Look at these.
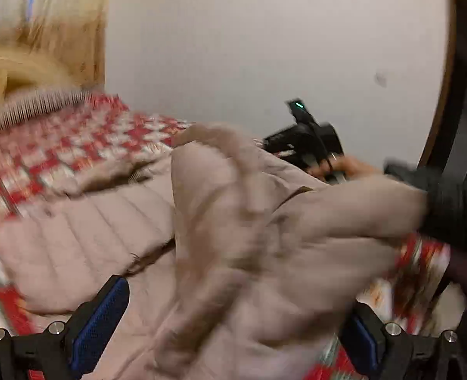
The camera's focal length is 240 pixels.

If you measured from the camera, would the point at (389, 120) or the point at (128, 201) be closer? the point at (128, 201)
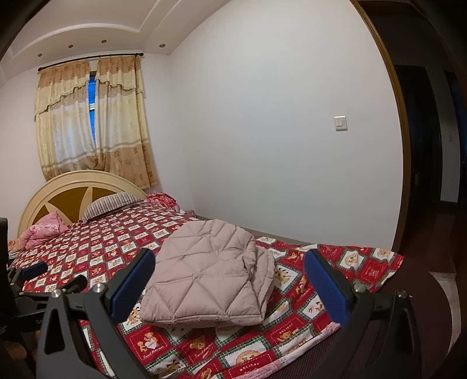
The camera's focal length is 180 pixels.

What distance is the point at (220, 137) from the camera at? about 1.746 m
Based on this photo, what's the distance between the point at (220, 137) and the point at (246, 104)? about 0.452 m
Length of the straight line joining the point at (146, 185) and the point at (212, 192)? about 0.779 m
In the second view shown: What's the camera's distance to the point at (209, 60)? about 1.479 m
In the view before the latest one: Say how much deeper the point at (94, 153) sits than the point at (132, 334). about 0.402 m
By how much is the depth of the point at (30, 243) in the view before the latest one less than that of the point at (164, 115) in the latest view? 1.787 m
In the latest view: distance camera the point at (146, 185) about 1.921 m
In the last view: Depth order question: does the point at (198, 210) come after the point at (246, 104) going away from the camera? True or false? true
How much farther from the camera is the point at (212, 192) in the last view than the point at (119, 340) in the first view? 1.944 m
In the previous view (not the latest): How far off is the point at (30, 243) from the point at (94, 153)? about 0.402 m
